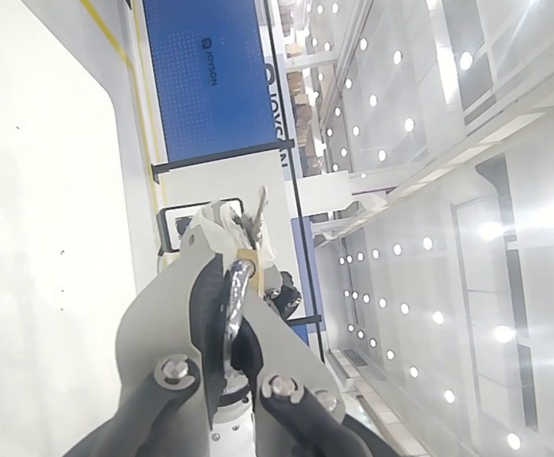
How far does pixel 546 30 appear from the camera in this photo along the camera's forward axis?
396.4 cm

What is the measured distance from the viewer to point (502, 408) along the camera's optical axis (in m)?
4.851

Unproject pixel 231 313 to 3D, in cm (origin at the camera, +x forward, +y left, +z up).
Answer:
(11.3, 1.4, -2.6)

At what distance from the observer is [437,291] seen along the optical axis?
18.972 ft

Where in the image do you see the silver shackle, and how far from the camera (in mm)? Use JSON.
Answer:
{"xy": [238, 285], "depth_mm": 120}

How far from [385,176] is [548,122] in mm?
2028

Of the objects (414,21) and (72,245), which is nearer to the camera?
(72,245)

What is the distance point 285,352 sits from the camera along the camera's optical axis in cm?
10.2

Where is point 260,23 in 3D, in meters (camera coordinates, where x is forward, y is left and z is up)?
(3.228, 0.136, 1.591)

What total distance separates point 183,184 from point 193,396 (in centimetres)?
309.7

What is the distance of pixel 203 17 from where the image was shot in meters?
3.161

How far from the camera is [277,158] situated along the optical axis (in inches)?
120.22

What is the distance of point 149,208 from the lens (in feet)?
9.270

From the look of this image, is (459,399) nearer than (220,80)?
No

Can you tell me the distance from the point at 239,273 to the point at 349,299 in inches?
294.63

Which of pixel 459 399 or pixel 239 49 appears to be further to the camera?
pixel 459 399

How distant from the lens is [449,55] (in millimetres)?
4912

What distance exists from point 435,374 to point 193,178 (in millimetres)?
5079
